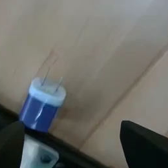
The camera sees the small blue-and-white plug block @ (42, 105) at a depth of 7 inches.
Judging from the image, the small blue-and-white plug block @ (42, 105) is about 2 inches long.
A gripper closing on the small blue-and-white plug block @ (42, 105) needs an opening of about 1 inch.
